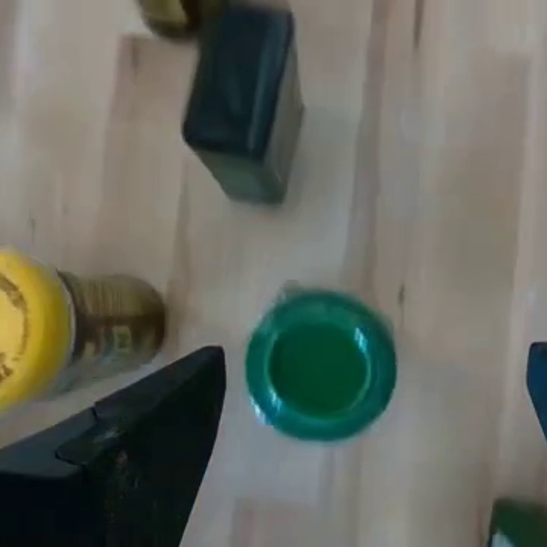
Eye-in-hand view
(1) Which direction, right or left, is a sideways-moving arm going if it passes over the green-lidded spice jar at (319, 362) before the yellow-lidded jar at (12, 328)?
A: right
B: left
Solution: B
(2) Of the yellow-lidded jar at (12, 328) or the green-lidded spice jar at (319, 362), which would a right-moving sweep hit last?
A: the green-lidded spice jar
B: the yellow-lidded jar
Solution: A
